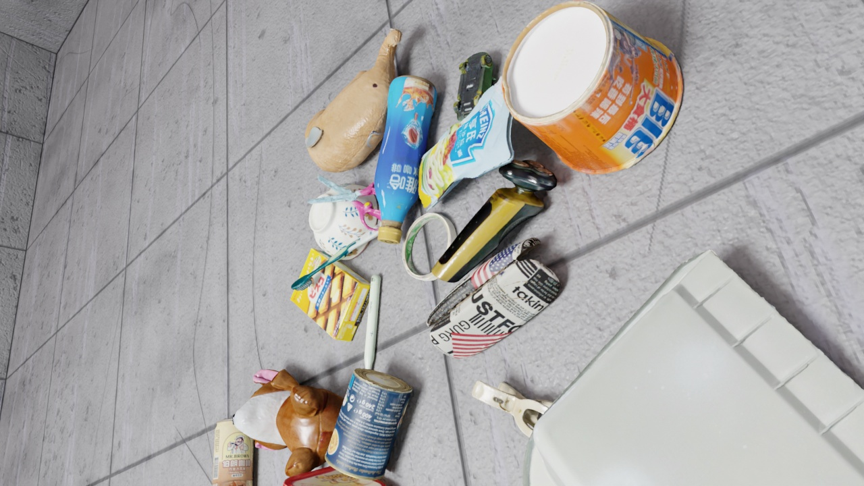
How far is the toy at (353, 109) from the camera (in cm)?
89.5
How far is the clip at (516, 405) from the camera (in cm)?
61.3
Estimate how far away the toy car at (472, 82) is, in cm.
76.5
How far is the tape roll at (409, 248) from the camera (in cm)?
77.9
